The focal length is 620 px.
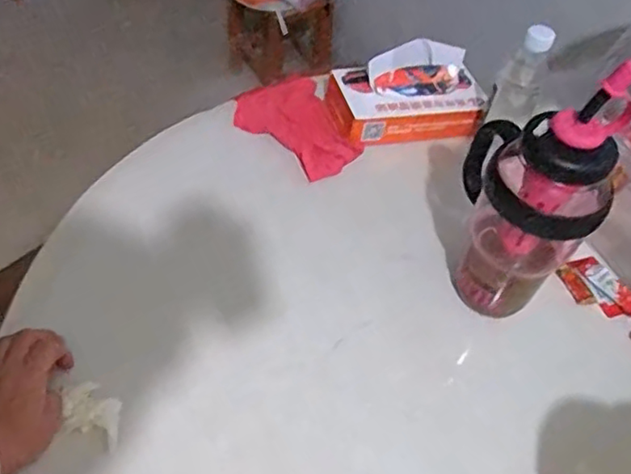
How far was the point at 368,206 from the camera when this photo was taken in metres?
0.762

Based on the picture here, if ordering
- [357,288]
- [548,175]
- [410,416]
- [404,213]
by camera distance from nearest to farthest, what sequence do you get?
[548,175] < [410,416] < [357,288] < [404,213]

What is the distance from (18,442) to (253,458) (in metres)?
0.206

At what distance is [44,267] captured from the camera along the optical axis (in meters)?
0.668

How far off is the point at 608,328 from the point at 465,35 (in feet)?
3.951

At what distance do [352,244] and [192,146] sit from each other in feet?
0.805

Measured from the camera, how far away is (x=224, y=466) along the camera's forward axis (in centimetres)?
57.9

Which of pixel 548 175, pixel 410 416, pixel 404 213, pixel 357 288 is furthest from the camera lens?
pixel 404 213

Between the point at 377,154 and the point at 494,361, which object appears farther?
the point at 377,154

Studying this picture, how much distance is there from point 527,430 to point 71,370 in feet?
1.434

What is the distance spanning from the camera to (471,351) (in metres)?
0.660

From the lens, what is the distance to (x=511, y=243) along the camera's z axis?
0.614 m

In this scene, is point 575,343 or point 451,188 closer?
point 575,343

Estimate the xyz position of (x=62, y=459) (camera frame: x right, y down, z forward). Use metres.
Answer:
(-0.218, 0.191, 0.534)

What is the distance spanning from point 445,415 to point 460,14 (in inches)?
51.84

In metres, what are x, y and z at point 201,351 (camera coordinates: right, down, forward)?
(-0.117, 0.117, 0.638)

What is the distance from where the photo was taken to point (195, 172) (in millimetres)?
762

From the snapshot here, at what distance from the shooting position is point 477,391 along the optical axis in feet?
2.089

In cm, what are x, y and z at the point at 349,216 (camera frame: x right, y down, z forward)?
(4.1, -2.5, 75.2)

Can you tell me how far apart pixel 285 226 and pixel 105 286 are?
21.4 cm

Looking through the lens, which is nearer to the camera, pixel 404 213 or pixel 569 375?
pixel 569 375

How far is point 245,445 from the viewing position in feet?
1.946

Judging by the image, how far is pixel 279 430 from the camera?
0.604 m
